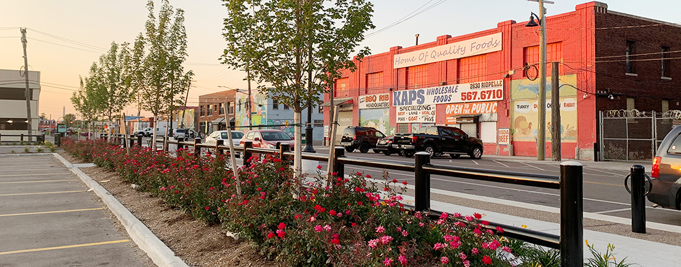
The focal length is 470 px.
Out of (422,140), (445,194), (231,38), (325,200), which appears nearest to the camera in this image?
(325,200)

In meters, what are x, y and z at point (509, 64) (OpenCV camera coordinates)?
(11.14, -4.56, 30.81)

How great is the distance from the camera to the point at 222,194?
6.43 meters

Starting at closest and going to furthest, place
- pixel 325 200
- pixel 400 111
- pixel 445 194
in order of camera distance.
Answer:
pixel 325 200 → pixel 445 194 → pixel 400 111

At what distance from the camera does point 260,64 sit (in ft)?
21.7

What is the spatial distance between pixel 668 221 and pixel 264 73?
715 cm

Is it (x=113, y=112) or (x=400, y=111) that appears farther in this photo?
(x=400, y=111)

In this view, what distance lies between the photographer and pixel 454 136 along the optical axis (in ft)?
84.6

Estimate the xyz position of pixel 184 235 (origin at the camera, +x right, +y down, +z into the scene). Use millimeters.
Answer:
(-2188, 1431, 6555)

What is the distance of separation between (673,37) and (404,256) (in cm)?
3449

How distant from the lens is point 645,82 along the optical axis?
1125 inches

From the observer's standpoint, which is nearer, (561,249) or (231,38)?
(561,249)

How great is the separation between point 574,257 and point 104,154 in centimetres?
1763

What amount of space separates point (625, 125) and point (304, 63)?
2575 cm

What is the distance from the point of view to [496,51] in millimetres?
31734

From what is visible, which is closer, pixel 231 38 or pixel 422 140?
pixel 231 38

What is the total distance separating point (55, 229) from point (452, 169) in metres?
6.83

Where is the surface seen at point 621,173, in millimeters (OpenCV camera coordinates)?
(11088, 1569, 18438)

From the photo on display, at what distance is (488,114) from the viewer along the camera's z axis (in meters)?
31.9

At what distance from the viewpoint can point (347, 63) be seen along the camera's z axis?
271 inches

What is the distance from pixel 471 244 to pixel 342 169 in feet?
9.29

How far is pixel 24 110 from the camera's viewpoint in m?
56.0

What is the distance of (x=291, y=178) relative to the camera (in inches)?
225
